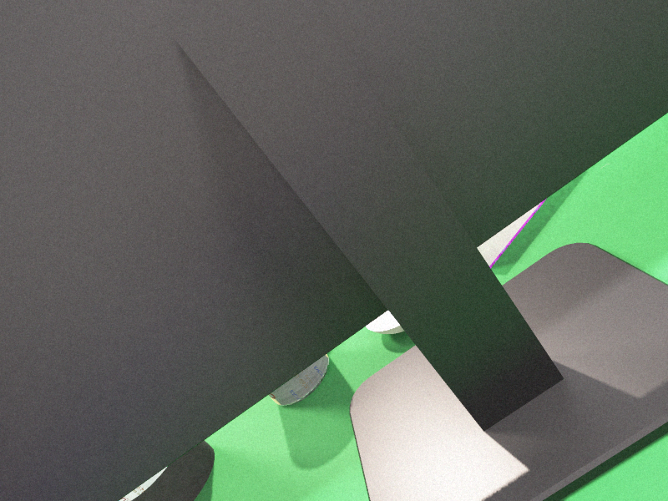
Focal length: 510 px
<question>What's the z-distance of the spot at 28,59 from the camera? Reply in plain English.</question>
<answer>The camera depth at the spot at 28,59 is 0.232 m.</answer>
<question>what's the real distance the spot at 664,433 to the spot at 640,361
Reply in plain English.</question>
<answer>A string stretched from the spot at 664,433 to the spot at 640,361 would measure 0.040 m.</answer>
<question>Would you say the spot at 63,337 lies more than 0.2 m from where the camera is? Write 1 for yes and 0 for no.</question>
<answer>1</answer>
<question>What distance is the spot at 283,61 from the camera at? Reply in plain English.</question>
<answer>The spot at 283,61 is at a depth of 0.219 m.</answer>
<question>So how far away from us is the spot at 420,348 in this picture? Reply in plain English.</question>
<answer>From the lens, the spot at 420,348 is about 0.275 m away.</answer>
